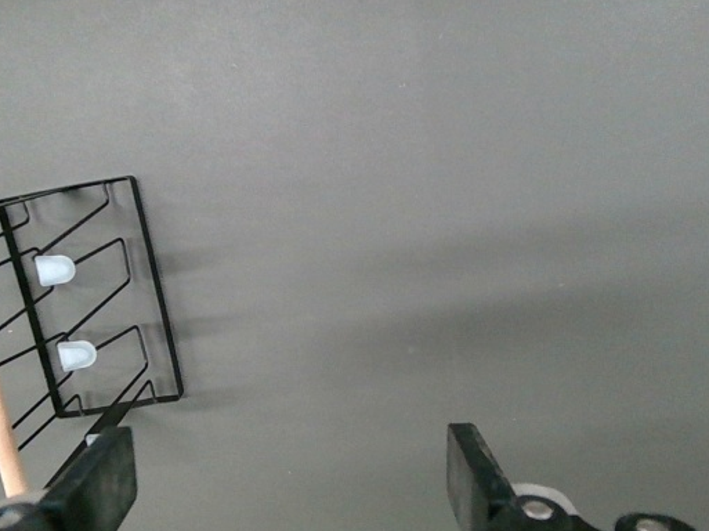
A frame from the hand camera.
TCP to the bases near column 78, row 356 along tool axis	21.0cm
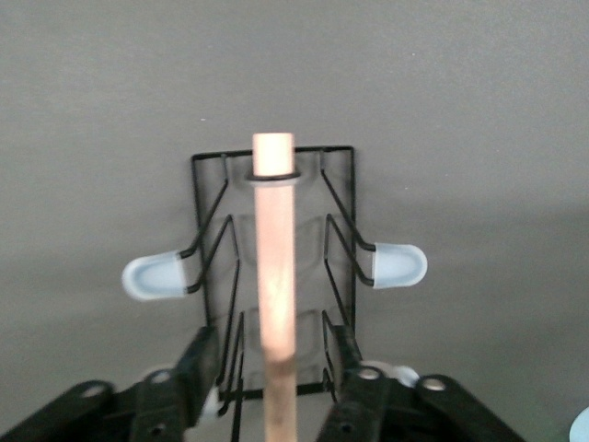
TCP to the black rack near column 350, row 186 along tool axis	15.0cm
